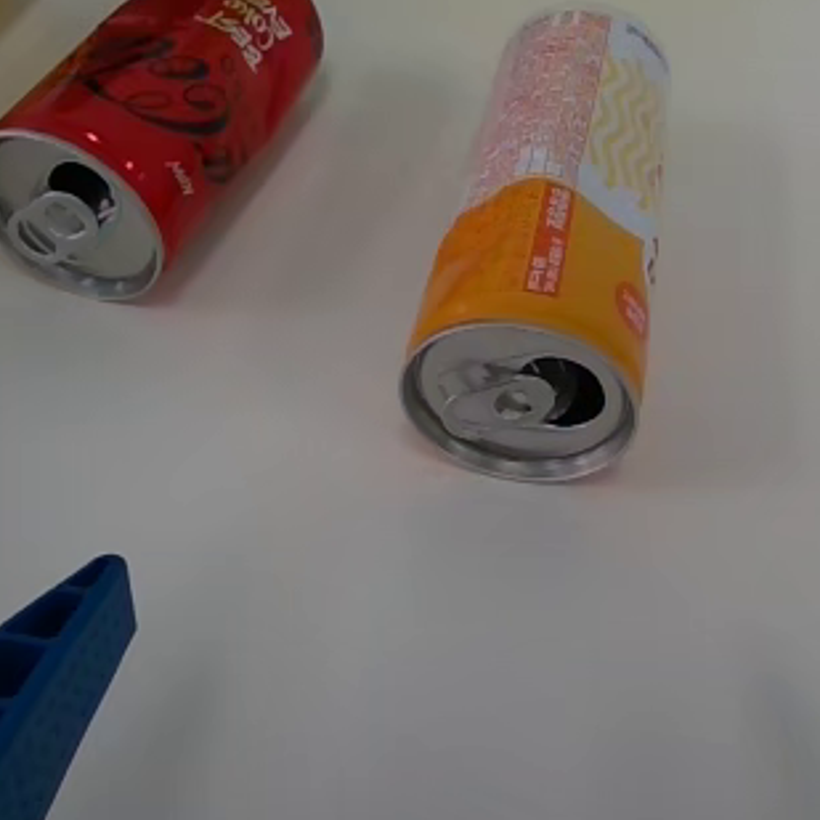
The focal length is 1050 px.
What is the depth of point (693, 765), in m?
0.20
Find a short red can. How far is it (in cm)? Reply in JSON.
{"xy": [104, 173], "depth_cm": 24.1}
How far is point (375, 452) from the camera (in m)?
0.25
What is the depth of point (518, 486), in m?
0.24
